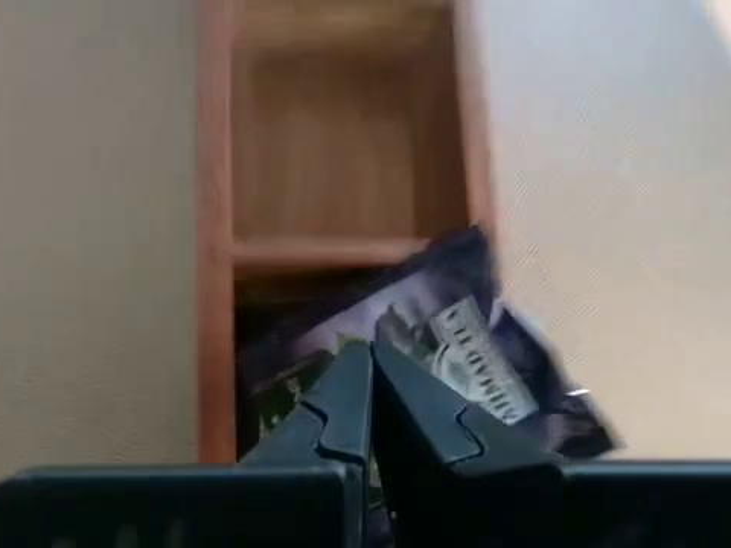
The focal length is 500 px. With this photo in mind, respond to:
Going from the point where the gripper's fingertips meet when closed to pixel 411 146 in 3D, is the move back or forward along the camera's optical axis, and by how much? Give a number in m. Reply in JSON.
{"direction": "forward", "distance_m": 0.063}

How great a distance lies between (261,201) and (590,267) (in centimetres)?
12.8

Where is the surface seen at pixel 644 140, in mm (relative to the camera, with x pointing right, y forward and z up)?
(116, 212, 55)

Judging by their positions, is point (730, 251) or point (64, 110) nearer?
point (64, 110)

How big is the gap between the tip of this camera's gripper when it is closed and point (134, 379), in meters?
0.08

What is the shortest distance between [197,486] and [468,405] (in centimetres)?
5.0

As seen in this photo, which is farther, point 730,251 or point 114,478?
point 730,251

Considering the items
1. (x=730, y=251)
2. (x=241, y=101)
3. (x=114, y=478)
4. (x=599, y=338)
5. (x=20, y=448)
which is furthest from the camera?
(x=730, y=251)

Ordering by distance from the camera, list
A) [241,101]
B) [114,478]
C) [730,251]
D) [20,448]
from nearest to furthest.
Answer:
[114,478] → [20,448] → [241,101] → [730,251]

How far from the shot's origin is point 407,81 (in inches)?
6.89

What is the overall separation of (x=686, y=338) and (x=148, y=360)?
204 mm

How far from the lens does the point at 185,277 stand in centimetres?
15.1

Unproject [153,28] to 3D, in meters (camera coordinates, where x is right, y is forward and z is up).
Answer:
(-0.070, 0.157, 0.081)

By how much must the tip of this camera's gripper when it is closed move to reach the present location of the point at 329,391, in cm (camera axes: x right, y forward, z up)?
(-0.8, -3.3, 0.0)

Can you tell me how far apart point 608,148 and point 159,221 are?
17.6cm

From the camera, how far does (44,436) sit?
135 mm

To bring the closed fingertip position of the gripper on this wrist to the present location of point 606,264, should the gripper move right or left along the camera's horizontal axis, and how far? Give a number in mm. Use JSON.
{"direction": "right", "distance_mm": 92}

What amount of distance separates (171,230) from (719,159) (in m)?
0.23

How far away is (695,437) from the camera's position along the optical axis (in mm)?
201

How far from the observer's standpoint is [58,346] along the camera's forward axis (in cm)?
13.8

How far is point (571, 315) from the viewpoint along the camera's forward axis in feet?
0.63

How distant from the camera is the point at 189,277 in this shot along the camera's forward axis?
151mm

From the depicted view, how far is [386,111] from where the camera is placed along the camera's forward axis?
0.17 m

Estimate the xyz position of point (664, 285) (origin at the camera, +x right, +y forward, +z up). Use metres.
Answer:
(0.120, 0.206, -0.005)

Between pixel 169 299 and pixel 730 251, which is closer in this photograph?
pixel 169 299

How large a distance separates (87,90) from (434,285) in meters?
0.12

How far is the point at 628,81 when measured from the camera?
213 mm
